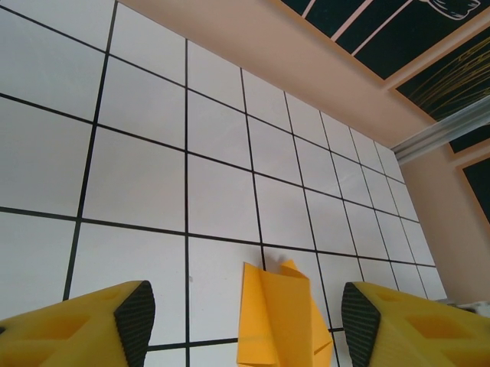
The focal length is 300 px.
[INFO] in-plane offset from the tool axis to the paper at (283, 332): Right 3.8 centimeters and down 19.8 centimeters.
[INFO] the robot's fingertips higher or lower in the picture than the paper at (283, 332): Higher.
